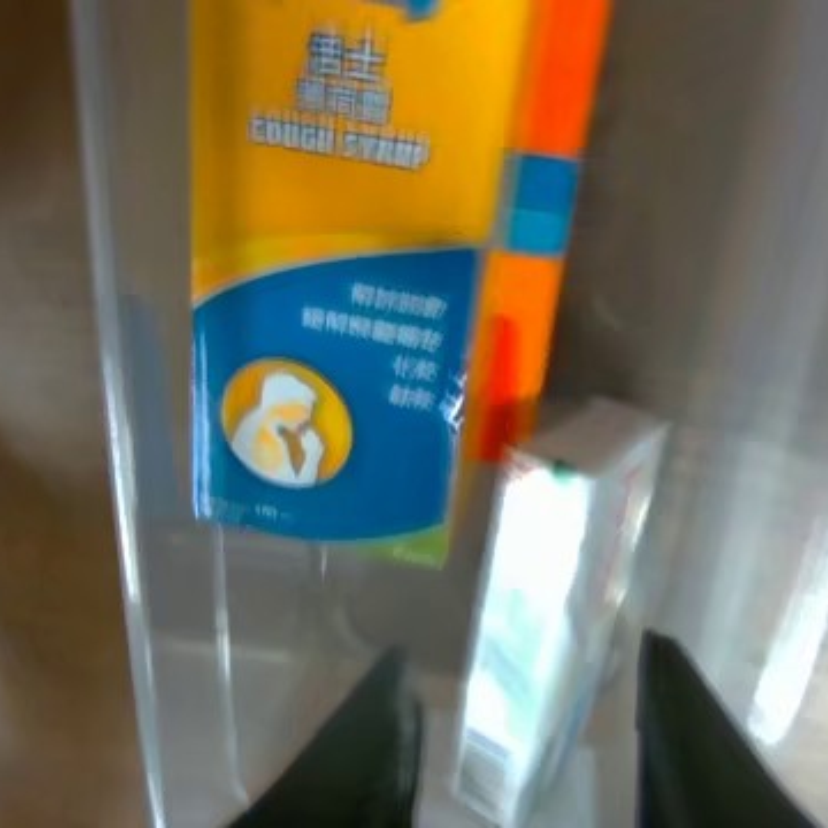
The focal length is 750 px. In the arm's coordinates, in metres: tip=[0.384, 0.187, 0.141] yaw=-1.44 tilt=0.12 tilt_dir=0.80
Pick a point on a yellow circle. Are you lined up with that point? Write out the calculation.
Yellow circle: at (261, 376)
Where the gripper would land: (528, 415)
Error right in the picture: about -0.052 m
Error up in the picture: about 0.021 m
Picture right, in the arm's axes = (cos(yaw), sin(yaw)) = (cos(-1.44), sin(-1.44)) = (0.130, -0.991)
Picture up, in the arm's axes = (-sin(yaw), cos(yaw)) = (0.991, 0.130)
Move = error right * picture right + error up * picture up = -0.052 * (0.130, -0.991) + 0.021 * (0.991, 0.130) = (0.014, 0.054) m
Goal = tip + move = (0.384, 0.187) + (0.014, 0.054) = (0.398, 0.241) m
Length of the move = sqrt(0.014^2 + 0.054^2) = 0.056 m
Lined up (within 0.02 m)? 0.056 >= 0.02, so no
